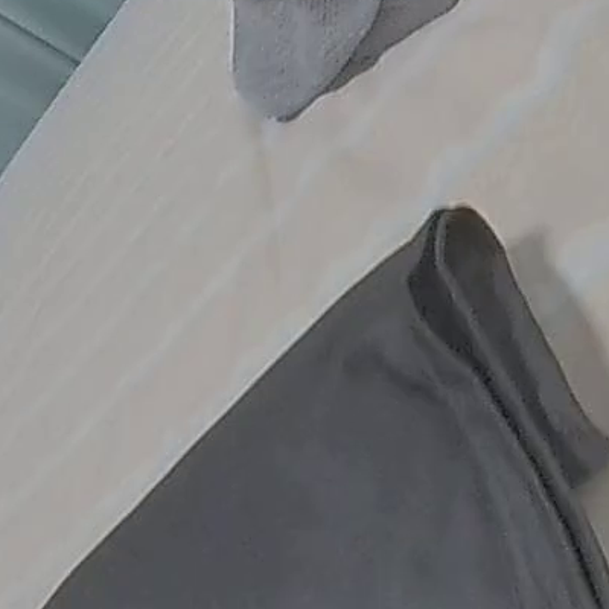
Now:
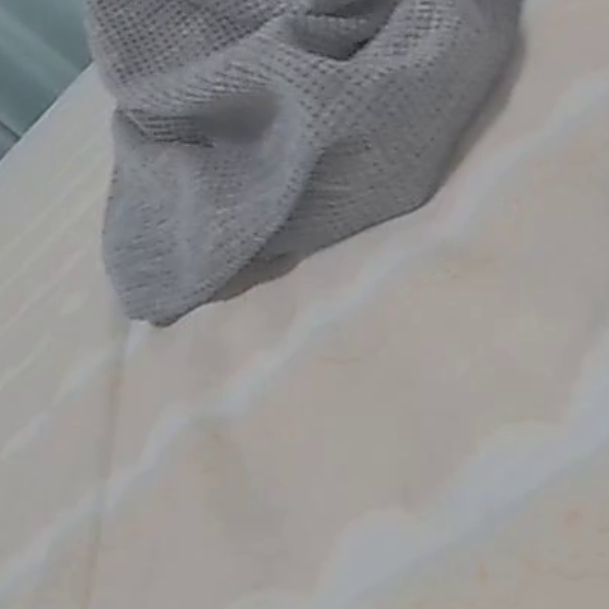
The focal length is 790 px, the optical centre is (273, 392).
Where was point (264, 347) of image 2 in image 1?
[367, 105]
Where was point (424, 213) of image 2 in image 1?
[455, 9]
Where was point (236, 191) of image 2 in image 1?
[337, 15]
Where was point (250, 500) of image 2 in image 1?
[374, 175]
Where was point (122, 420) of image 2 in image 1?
[275, 179]
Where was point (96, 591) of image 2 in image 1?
[283, 262]
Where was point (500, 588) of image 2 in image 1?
[509, 152]
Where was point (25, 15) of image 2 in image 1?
out of view
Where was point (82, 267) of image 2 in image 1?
[204, 116]
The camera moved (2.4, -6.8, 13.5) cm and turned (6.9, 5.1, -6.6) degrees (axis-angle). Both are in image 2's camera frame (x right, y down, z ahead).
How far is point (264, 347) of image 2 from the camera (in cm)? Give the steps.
Match in image 1: (367, 105)
Lens distortion: too large to triangulate
Depth: about 21.1 cm
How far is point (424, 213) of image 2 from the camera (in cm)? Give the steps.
Match in image 1: (455, 9)
Lens distortion: too large to triangulate
Depth: about 19.3 cm
